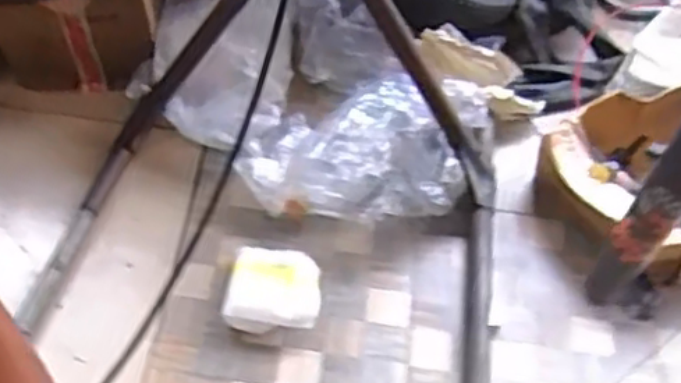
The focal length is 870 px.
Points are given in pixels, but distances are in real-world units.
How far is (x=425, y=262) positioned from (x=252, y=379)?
35.8 centimetres

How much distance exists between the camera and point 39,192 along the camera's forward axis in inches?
59.06

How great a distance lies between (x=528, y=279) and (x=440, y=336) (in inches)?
7.72

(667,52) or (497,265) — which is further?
(667,52)

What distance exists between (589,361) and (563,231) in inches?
9.44

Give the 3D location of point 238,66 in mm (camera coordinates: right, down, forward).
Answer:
(-192, -237, 1631)

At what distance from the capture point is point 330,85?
170.2 cm

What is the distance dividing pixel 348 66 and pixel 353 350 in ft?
1.943

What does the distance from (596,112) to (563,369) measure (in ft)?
1.674

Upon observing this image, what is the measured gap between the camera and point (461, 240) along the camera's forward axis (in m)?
1.530

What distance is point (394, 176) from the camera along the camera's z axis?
1.504 meters

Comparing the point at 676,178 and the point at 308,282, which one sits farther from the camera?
the point at 308,282

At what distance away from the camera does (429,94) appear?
145.2 centimetres

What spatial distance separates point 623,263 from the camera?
3.016ft

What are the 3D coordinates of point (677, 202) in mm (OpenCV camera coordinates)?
(307, 10, 815)

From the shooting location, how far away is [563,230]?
1.543 m

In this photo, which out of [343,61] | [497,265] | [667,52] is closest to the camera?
[497,265]

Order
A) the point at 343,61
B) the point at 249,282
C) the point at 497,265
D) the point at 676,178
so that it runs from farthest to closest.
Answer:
the point at 343,61
the point at 497,265
the point at 249,282
the point at 676,178

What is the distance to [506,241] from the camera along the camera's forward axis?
61.09 inches

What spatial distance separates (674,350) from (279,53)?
2.927ft

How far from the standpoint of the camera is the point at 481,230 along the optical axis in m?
1.513

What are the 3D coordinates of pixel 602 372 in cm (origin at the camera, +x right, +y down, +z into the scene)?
(40.5, 28.0, 139.0)

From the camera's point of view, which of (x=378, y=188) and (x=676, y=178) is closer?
(x=676, y=178)
